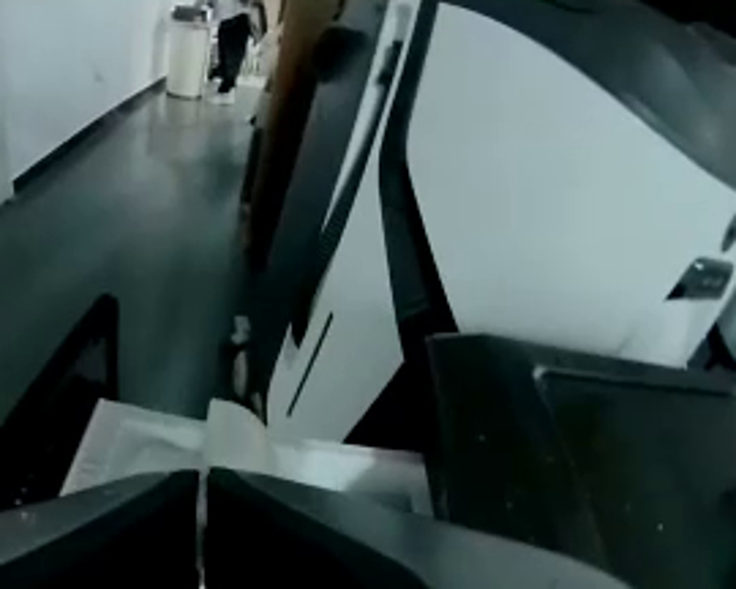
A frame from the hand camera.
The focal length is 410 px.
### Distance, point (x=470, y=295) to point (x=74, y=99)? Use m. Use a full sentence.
Taking depth into account, point (x=470, y=295) and point (x=74, y=99) are 2.671m apart.

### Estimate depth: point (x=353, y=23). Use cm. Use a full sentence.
The z-distance from the camera to point (x=353, y=23) is 57.9cm.

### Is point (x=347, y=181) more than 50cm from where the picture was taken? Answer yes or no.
Yes

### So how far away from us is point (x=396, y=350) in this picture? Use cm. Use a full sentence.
Point (x=396, y=350) is at a depth of 50.4cm.

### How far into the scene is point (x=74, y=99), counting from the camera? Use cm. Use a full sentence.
Point (x=74, y=99) lies at roughly 193.4cm from the camera.

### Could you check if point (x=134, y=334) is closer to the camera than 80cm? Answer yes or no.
No

